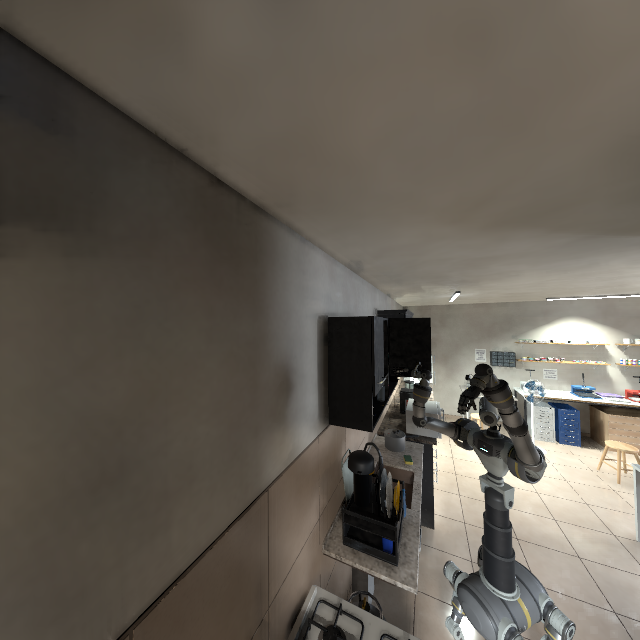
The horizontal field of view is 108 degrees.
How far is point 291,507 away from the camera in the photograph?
1.02m

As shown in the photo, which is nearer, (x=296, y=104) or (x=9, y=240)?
(x=9, y=240)

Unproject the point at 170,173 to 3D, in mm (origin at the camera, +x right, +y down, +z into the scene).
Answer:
(-369, -361, 572)

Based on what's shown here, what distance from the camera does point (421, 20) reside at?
1.124 feet

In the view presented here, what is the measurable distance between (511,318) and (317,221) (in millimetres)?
5623

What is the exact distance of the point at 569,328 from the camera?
177.34 inches

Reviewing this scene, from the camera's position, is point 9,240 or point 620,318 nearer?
point 9,240

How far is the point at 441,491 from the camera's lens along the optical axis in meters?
2.98

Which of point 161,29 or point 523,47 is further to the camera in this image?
point 523,47

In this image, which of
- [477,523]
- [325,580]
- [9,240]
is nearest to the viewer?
[9,240]

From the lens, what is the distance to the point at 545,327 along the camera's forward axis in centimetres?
465.4

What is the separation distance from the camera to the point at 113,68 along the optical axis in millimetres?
402

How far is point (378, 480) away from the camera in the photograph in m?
1.47

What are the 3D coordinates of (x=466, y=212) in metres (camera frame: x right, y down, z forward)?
(0.591, -0.434, 0.936)

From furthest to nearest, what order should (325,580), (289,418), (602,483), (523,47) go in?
(602,483)
(325,580)
(289,418)
(523,47)

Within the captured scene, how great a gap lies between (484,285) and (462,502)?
2.62m

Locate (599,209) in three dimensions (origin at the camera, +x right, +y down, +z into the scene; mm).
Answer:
(1112, -440, 922)

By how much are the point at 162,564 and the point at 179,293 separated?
25.05 inches

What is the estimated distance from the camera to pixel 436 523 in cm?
250.0

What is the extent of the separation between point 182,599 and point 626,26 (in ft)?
4.63

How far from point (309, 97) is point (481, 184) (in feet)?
2.02

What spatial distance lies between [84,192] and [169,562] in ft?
2.71

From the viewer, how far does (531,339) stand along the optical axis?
474.3cm
